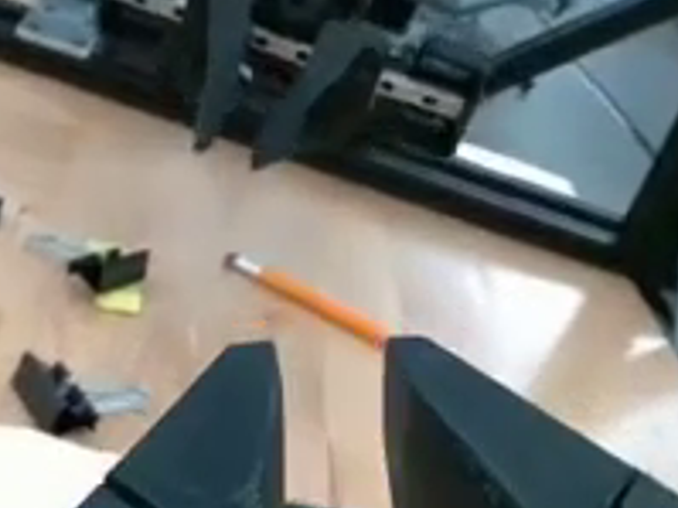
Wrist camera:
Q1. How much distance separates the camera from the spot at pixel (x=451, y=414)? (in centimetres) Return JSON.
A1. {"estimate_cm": 8.7}

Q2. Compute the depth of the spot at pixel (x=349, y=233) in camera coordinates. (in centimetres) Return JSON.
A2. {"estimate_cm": 65.8}

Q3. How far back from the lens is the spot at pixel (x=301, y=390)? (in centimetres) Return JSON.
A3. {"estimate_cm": 48.2}

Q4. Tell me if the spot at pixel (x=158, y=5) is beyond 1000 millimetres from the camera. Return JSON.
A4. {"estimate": false}

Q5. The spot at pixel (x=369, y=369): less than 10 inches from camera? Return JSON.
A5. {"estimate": false}

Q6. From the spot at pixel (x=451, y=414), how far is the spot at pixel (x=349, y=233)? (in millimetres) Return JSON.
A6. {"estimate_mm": 571}

